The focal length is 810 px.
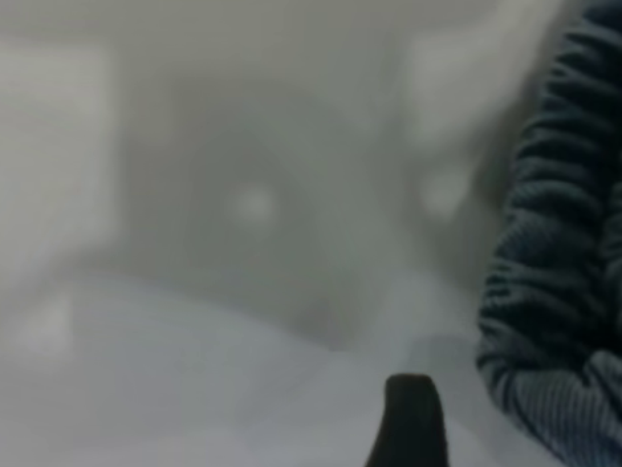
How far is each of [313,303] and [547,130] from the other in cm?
5.0

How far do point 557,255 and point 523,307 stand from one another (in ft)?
0.04

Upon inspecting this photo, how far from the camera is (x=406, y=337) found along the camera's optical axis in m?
0.14

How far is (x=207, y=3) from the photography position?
124mm

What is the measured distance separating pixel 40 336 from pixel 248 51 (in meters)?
0.06

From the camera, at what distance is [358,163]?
0.13 meters

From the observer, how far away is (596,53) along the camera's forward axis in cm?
13.8

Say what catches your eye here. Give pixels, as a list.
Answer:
- puckered band (620, 260)

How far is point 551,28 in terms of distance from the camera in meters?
0.14

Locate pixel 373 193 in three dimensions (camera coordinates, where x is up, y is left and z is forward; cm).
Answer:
(0.7, -1.0, 13.5)

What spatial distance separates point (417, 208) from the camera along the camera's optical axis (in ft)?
0.45

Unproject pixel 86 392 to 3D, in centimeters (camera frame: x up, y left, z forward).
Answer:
(-2.5, 3.5, 12.9)

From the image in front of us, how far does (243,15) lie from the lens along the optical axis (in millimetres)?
126

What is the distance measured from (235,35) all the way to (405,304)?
5.3 centimetres

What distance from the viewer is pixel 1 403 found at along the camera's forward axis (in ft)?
0.41
